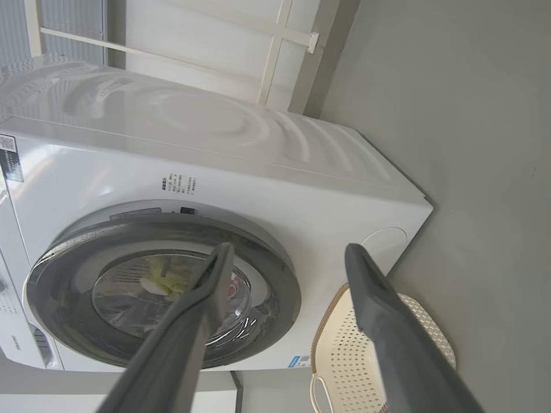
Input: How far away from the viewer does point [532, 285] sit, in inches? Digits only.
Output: 14.1
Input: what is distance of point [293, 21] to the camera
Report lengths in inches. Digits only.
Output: 38.8
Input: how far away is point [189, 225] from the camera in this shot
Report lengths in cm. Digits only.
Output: 36.6
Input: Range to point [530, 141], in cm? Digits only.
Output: 37.5
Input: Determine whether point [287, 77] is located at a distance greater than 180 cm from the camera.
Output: nope
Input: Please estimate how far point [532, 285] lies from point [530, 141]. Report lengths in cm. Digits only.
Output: 19.9
